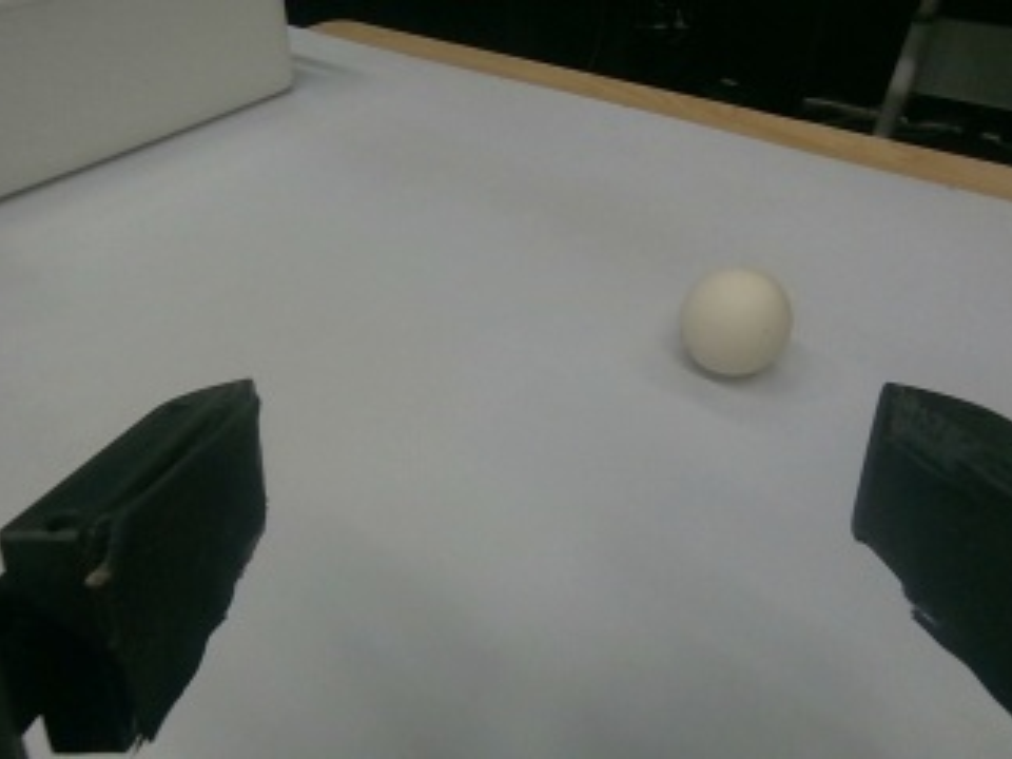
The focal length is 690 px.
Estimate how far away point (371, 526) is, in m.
0.214
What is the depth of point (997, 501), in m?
0.067
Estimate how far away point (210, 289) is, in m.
0.314
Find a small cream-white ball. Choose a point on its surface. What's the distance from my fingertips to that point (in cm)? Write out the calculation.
Where the fingertips would meet: pixel (542, 431), depth ≈ 11.2 cm
Small cream-white ball: pixel (735, 308), depth ≈ 24.3 cm
Forward = object depth - fingertip depth = 24.3 - 11.2 = 13.1 cm
Right of the fingertips ≈ 7.9 cm
Down from the fingertips ≈ -3.4 cm
Total distance = √(forward² + right² + down²) = √(13.1² + 7.9² + (-3.4)²) = 15.7 cm
